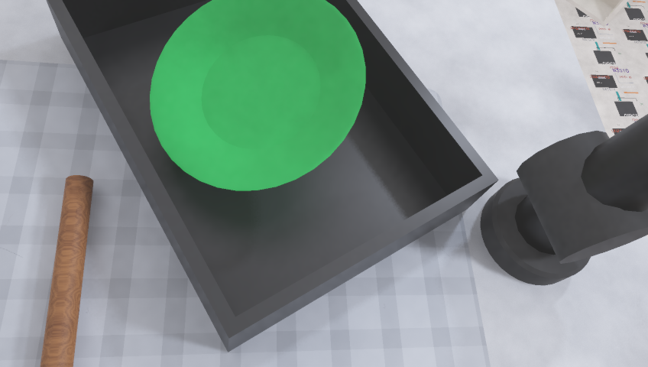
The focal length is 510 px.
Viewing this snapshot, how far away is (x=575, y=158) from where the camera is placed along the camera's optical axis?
45.9 centimetres

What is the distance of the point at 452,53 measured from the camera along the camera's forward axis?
0.679 m

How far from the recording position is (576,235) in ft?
1.470

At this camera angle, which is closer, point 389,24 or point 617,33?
point 389,24

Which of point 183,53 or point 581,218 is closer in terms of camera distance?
point 581,218

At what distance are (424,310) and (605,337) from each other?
0.655ft

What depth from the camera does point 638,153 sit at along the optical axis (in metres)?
0.407

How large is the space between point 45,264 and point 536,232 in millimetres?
473

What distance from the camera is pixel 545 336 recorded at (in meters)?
0.527

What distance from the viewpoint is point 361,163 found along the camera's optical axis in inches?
22.63

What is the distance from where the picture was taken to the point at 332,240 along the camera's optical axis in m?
0.528

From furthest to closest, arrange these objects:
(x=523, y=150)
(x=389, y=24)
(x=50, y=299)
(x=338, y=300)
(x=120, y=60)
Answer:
(x=389, y=24) > (x=523, y=150) > (x=120, y=60) > (x=338, y=300) > (x=50, y=299)

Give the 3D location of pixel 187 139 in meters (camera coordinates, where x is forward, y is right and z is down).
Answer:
(0.497, -0.133, -0.043)

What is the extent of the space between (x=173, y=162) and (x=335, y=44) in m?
0.207

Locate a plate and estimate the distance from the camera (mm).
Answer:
(257, 90), 508 mm

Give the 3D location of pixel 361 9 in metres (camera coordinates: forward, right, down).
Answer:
(0.580, 0.043, -0.198)

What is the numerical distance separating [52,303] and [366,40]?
41.3 centimetres

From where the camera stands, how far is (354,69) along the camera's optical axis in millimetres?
479
